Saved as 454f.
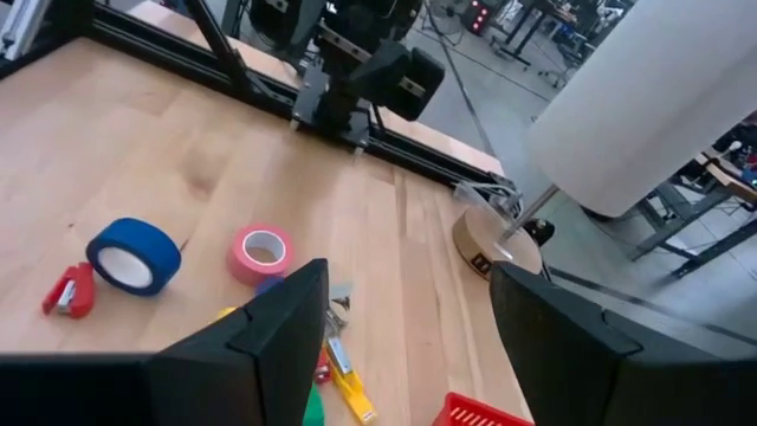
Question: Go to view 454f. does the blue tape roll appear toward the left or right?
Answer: left

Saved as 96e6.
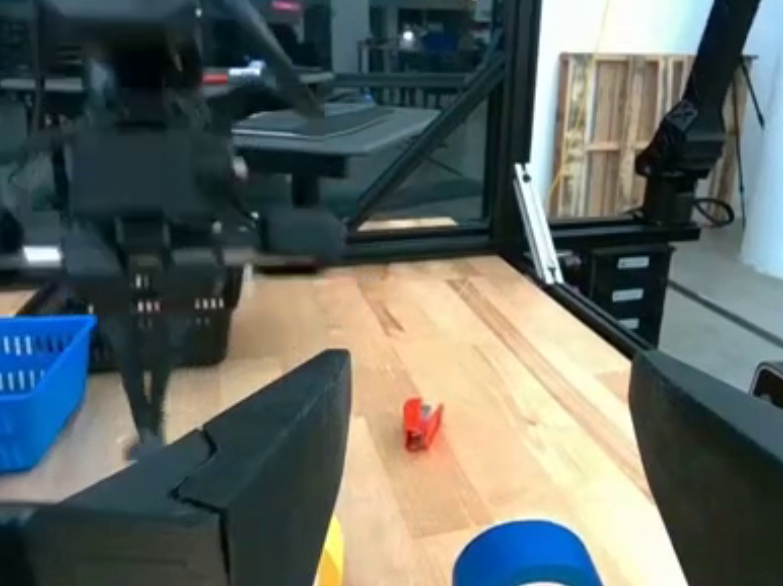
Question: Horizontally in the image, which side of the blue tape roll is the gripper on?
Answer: left

